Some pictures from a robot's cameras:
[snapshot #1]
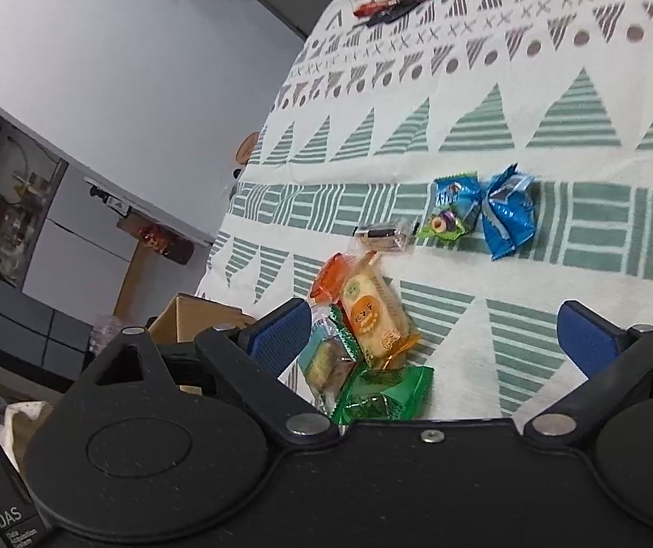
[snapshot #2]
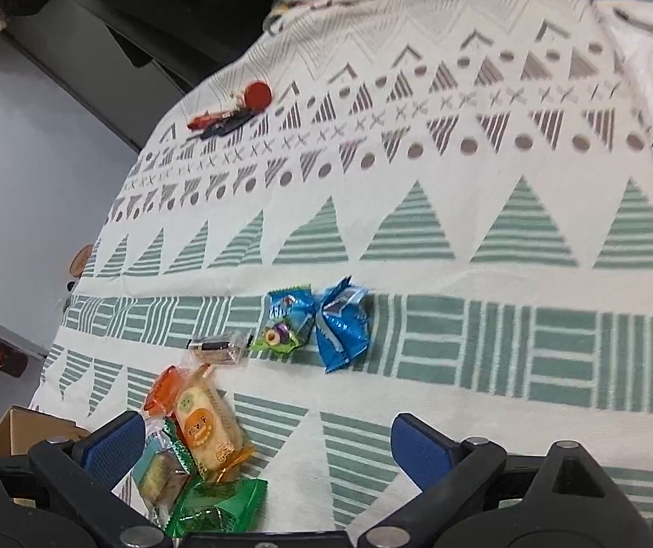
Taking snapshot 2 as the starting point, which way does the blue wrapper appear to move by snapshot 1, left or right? right
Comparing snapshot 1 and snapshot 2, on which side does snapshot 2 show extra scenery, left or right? right
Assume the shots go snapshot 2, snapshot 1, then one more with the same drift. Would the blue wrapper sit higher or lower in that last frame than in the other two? higher
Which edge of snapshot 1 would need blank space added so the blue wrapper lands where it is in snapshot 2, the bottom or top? top
